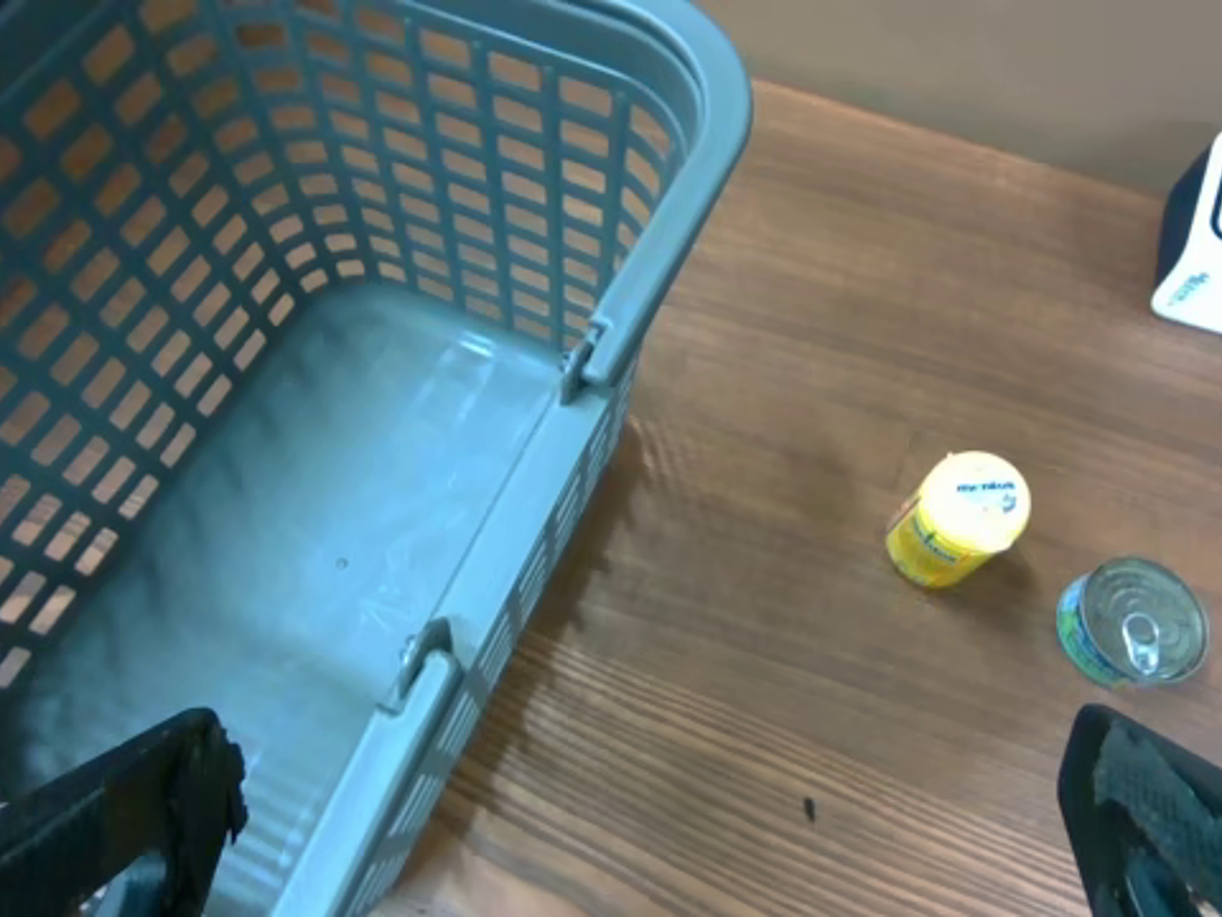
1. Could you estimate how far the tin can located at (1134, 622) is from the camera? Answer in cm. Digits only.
48
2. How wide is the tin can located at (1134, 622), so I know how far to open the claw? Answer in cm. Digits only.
8
